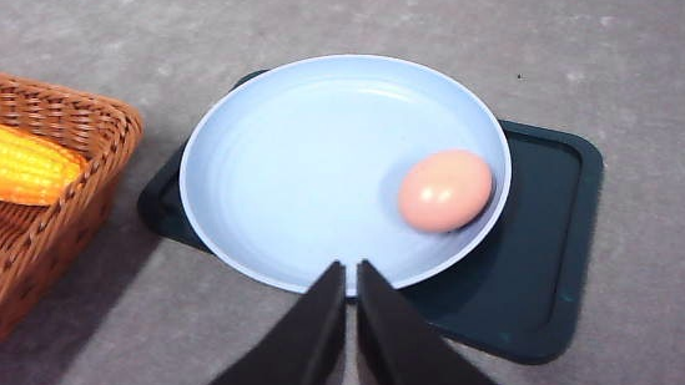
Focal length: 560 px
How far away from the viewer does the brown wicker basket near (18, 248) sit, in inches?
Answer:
Approx. 11in.
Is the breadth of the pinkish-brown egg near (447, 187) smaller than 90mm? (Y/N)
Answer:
Y.
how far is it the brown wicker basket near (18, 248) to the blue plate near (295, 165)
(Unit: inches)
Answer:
Approx. 6in.
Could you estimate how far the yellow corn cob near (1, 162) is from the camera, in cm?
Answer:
Approx. 33cm.
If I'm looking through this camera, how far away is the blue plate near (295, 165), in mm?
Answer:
Approx. 368mm.
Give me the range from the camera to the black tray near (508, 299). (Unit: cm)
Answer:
Approx. 30cm.
